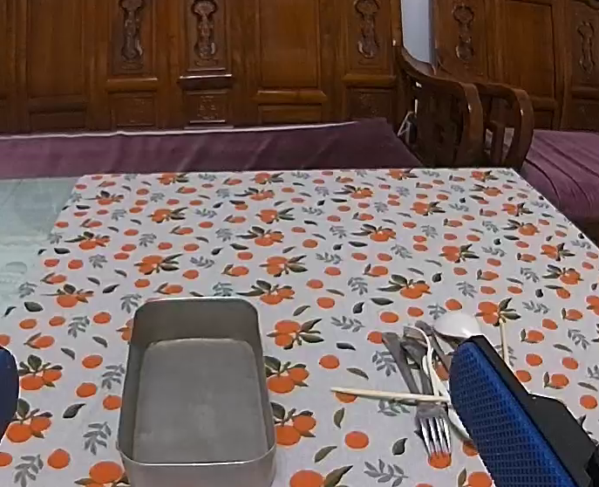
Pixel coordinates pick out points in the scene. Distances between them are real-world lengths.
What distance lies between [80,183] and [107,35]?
2.516ft

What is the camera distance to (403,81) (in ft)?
4.986

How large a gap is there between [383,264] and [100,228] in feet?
1.353

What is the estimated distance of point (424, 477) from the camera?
422 millimetres

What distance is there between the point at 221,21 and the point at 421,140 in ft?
2.213

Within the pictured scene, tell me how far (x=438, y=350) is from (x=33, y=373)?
16.79 inches

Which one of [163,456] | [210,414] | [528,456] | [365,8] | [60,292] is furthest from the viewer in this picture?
[365,8]

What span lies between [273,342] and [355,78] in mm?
1161

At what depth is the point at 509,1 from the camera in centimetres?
152.5

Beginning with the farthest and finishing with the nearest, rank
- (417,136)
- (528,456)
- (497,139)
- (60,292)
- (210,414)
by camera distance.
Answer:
(417,136)
(497,139)
(60,292)
(210,414)
(528,456)

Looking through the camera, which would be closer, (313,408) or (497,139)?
(313,408)

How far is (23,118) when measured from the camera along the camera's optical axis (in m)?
1.462

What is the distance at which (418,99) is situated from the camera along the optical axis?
1.389 m

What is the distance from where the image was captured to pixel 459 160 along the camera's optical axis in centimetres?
111.1

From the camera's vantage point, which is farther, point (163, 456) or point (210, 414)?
point (210, 414)

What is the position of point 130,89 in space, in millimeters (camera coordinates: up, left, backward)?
(453, 496, -1480)

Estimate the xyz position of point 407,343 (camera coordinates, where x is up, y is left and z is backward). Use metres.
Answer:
(-0.108, -0.118, -0.567)

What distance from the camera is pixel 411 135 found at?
4.721 ft

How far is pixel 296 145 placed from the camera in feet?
4.540

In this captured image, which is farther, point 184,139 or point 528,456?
point 184,139

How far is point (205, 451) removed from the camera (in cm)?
43.5

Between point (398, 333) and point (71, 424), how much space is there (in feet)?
1.163

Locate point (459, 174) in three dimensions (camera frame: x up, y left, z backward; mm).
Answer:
(128, -309, -996)
